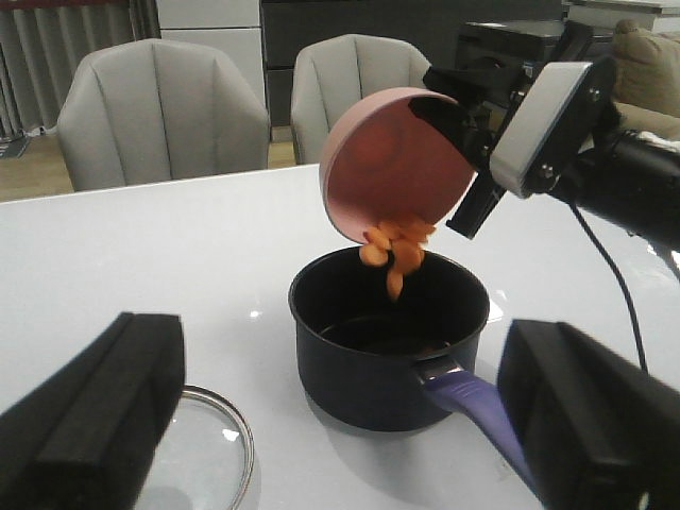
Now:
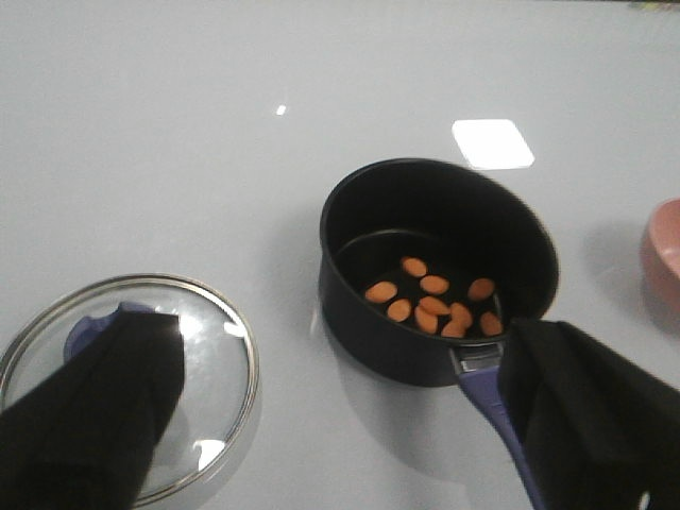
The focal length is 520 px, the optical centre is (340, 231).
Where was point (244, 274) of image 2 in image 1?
[231, 375]
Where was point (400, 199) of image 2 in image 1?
[356, 287]
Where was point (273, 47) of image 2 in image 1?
[237, 213]
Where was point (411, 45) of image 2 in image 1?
hidden
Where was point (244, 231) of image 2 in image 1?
[227, 342]
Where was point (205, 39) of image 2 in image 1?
[179, 217]
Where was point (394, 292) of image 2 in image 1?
hidden
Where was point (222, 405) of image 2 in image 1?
[223, 480]
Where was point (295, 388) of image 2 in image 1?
[289, 456]
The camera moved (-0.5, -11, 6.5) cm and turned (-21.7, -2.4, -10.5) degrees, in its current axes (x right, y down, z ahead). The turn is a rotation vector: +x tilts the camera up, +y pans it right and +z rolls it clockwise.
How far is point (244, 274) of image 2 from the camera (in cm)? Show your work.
Match in image 1: (231, 375)
Lens distortion: small
With the camera's turn undone = (231, 375) rotated by (21.7, 2.4, 10.5) degrees = (250, 156)
Shift in y = 156 - 274 = -118 px
Pixels from centre = 156 - 231 = -75 px
Depth = (focal length * move down - pixels from centre * move ahead) / shift = (520 * (-11) - (-75) * 6.5) / (-118) = (-5720 - (-487.5)) / (-118) = -5232.5 / (-118) = 44.3 cm
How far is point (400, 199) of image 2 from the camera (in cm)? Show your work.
Match in image 1: (356, 287)
Lens distortion: small
With the camera's turn undone = (356, 287) rotated by (21.7, 2.4, 10.5) degrees = (387, 92)
Shift in y = 92 - 199 = -107 px
Pixels from centre = 92 - 231 = -139 px
Depth = (focal length * move down - pixels from centre * move ahead) / shift = (520 * (-11) - (-139) * 6.5) / (-107) = (-5720 - (-903.5)) / (-107) = -4816.5 / (-107) = 45.0 cm
